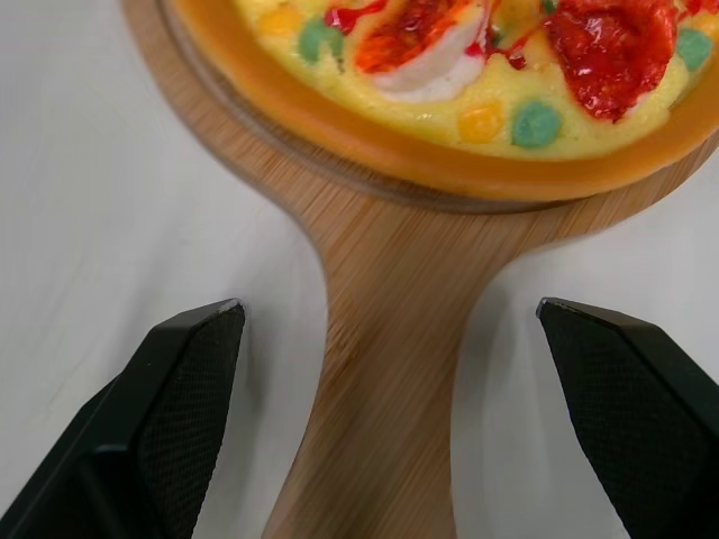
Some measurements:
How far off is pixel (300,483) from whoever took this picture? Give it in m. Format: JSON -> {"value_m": 0.093}
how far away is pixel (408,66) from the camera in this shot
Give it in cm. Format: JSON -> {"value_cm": 9.7}
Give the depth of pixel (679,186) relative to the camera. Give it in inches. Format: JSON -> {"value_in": 4.9}
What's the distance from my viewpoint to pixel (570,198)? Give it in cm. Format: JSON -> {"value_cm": 10.4}
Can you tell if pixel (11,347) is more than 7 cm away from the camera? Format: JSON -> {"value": true}
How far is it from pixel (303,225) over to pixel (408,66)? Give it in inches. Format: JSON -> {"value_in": 1.7}
